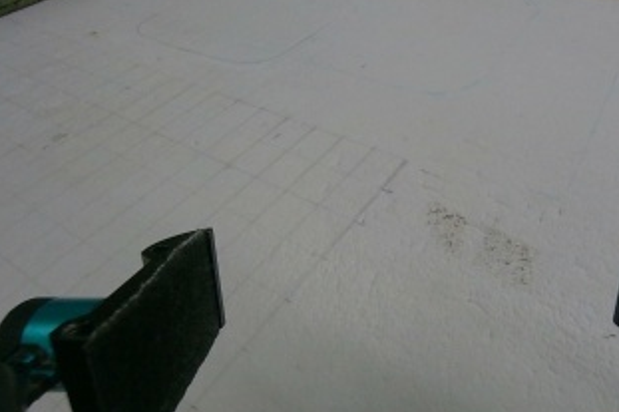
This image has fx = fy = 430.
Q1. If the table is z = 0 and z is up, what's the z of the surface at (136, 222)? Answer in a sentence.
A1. Its height is 0 millimetres.

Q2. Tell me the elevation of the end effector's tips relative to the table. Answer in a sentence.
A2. The drop is 52 millimetres.

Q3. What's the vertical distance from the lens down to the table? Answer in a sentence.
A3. The camera is at 141 millimetres.

